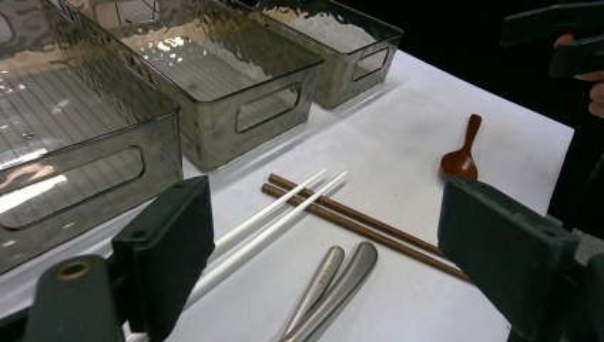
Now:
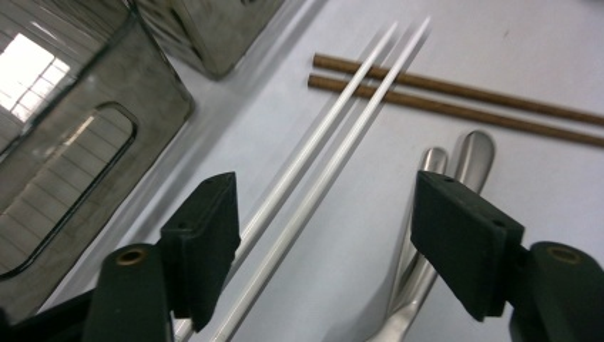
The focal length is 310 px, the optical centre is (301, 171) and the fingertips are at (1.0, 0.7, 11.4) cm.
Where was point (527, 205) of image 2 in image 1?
[396, 301]
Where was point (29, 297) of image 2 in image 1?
out of view
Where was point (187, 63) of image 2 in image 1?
[188, 158]
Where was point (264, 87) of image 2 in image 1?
[232, 184]
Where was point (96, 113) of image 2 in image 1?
[124, 150]
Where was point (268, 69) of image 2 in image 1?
[239, 175]
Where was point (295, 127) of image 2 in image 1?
[244, 211]
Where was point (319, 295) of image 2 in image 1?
[222, 330]
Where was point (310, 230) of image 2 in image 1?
[232, 280]
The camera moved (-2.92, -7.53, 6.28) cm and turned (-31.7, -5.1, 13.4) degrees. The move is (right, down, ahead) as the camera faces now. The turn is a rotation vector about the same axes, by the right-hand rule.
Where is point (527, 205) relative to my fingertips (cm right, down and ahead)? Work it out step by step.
Same point in image 1: (396, 301)
Lens distortion: small
With the camera's turn undone = (396, 301) rotated by (31.7, 5.1, -13.4) degrees = (429, 97)
Disparity in y = 97 − 205 = -108 px
Pixels from centre = 97 − 171 = -74 px
Depth = (focal length × move down − pixels from centre × move ahead) ÷ disparity = (310 × (-7.53) − (-74) × 6.28) ÷ (-108) = (-2334.3 − (-464.72)) ÷ (-108) = -1869.58 ÷ (-108) = 17.3 cm
Right of the camera ≈ 12.8 cm
Down from the camera ≈ 1.9 cm
Offset = (right, down, depth) − fingertips = (12.8, 1.9, 17.3) − (1.0, 0.7, 11.4) = (11.8, 1.2, 5.9) cm
Between the fingers? no
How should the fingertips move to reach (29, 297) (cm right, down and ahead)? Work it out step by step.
Same point in image 1: out of view, so can't triangulate
Depth by eye ≈ 14.5 cm
Right of the camera ≈ -12.9 cm
Down from the camera ≈ 5.9 cm
Offset = (right, down, depth) − fingertips = (-12.9, 5.9, 14.5) − (1.0, 0.7, 11.4) = (-13.9, 5.2, 3.1) cm
Between the fingers? no
